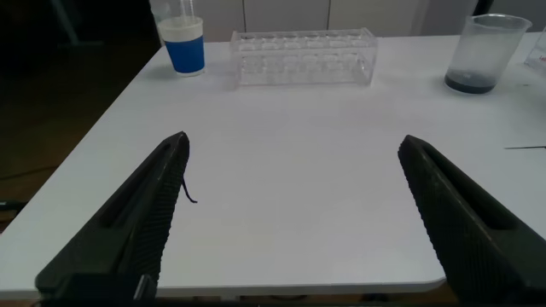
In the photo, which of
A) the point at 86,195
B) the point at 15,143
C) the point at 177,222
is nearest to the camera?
the point at 177,222

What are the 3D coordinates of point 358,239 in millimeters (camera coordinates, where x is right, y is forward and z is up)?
(84, 253, -80)

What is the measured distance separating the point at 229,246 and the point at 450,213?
8.00 inches

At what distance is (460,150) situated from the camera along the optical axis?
1.115ft

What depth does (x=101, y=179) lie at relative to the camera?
0.320 m

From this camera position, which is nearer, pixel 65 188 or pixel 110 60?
pixel 65 188

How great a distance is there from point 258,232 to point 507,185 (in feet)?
0.893

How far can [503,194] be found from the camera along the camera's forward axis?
287mm

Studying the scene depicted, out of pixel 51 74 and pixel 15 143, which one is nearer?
pixel 15 143

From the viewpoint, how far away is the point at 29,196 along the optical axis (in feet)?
4.328

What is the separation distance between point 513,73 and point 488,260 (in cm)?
60.5

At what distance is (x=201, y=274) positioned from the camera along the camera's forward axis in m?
0.232

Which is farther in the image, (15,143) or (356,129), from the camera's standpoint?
(15,143)

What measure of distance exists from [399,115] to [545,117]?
0.662 ft

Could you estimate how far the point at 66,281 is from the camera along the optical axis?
0.184ft

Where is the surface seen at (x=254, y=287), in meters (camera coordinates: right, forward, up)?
(-0.011, 0.226, -0.111)

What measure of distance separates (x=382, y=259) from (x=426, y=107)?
0.283m

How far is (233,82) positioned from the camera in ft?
1.636

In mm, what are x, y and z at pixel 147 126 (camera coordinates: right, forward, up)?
(-175, 399, 37)

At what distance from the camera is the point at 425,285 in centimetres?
22.3

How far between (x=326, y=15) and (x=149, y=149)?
1.213m

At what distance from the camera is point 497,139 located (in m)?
0.355

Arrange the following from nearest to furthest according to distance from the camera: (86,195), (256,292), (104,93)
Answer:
(256,292), (86,195), (104,93)
